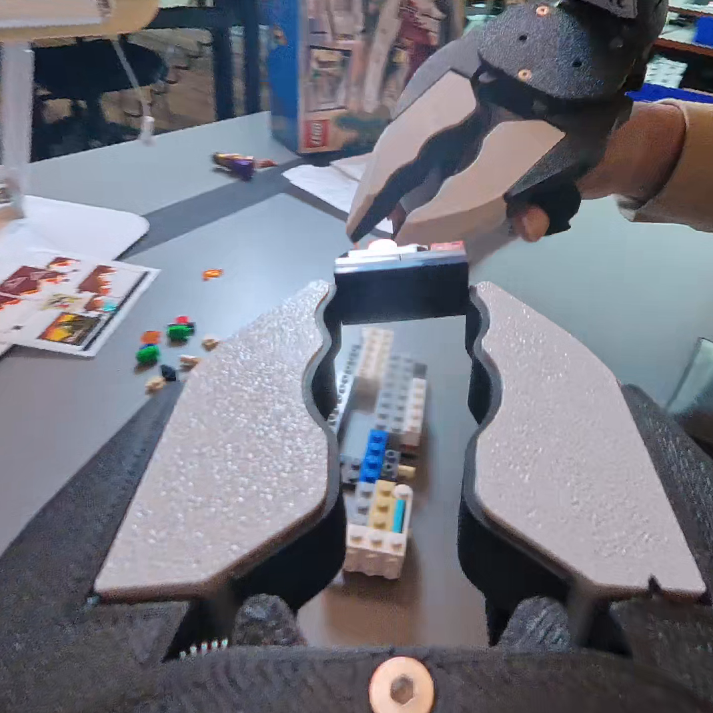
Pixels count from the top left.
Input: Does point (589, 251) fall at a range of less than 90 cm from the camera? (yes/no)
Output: Yes
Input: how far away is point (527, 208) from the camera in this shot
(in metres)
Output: Approx. 0.223 m
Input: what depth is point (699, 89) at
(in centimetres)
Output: Approx. 249.2 cm
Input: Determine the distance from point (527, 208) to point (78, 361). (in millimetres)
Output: Approx. 252 mm
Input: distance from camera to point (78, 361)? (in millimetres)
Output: Approx. 313 mm
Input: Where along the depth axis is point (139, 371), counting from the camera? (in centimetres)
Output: Approx. 31.1 cm
